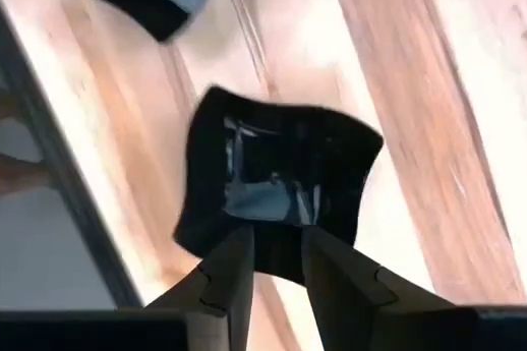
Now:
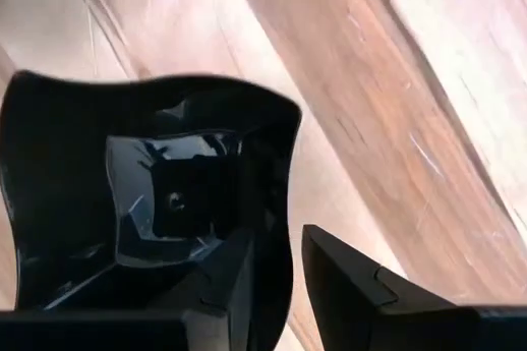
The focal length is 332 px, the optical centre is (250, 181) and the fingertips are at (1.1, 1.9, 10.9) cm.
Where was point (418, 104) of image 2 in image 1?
[460, 145]
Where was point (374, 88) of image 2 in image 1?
[432, 128]
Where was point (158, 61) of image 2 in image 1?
[284, 81]
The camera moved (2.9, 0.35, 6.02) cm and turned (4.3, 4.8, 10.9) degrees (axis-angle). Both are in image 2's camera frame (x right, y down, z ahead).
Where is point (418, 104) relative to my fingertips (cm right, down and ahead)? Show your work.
In image 1: (460, 145)
Lens distortion: small
With the camera's turn undone = (460, 145) rotated by (-4.3, -4.8, -10.9) degrees = (414, 137)
Disparity in y = 137 - 104 = 33 px
Pixels from centre = 137 - 181 = -44 px
Depth = (focal length * move down - pixels from centre * move ahead) / disparity = (332 * 0.35 - (-44) * 6.02) / 33 = (116.2 - (-264.88)) / 33 = 381.08 / 33 = 11.5 cm
Right of the camera = (x - centre x) * depth / focal length = (418 - 250) * 11.5 / 332 = 5.8 cm
Down from the camera = (y - centre y) * depth / focal length = (104 - 181) * 11.5 / 332 = -2.7 cm
Offset = (right, down, depth) - fingertips = (5.8, -2.7, 11.5) - (1.1, 1.9, 10.9) = (4.7, -4.6, 0.6) cm
If I closed now, would that point be between the fingertips? no
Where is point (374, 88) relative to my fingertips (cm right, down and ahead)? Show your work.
In image 1: (432, 128)
Lens distortion: small
With the camera's turn undone = (432, 128) rotated by (-4.3, -4.8, -10.9) degrees = (385, 126)
Disparity in y = 126 - 88 = 38 px
Pixels from centre = 126 - 181 = -55 px
Depth = (focal length * move down - pixels from centre * move ahead) / disparity = (332 * 0.35 - (-55) * 6.02) / 38 = (116.2 - (-331.1)) / 38 = 447.3 / 38 = 11.8 cm
Right of the camera = (x - centre x) * depth / focal length = (374 - 250) * 11.8 / 332 = 4.4 cm
Down from the camera = (y - centre y) * depth / focal length = (88 - 181) * 11.8 / 332 = -3.3 cm
Offset = (right, down, depth) - fingertips = (4.4, -3.3, 11.8) - (1.1, 1.9, 10.9) = (3.3, -5.2, 0.9) cm
If I closed now, would that point be between the fingertips? no
